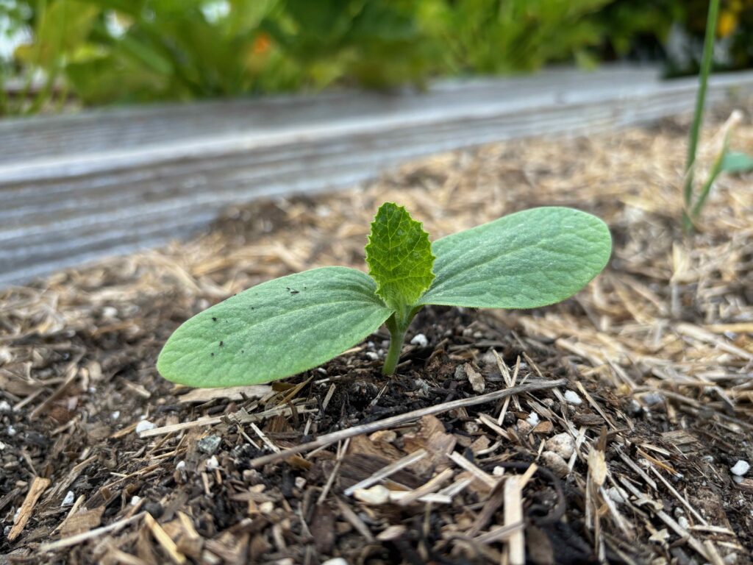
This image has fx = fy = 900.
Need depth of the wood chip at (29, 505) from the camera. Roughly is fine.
Approx. 18 cm

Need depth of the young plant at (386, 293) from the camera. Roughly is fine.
Approx. 17 cm

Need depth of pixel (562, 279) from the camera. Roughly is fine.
Approx. 17 cm

